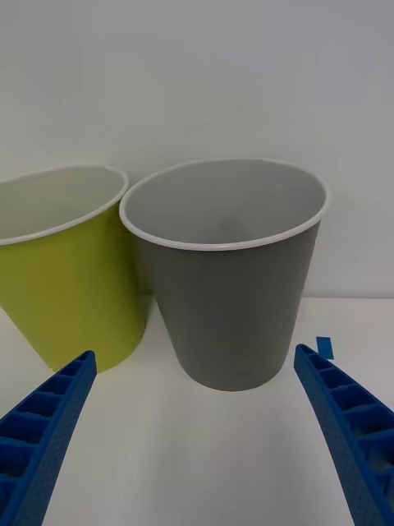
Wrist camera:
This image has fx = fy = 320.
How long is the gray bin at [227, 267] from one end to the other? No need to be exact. About 264 mm
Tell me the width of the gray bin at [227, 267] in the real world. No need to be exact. About 172 mm
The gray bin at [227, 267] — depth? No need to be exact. About 258 mm
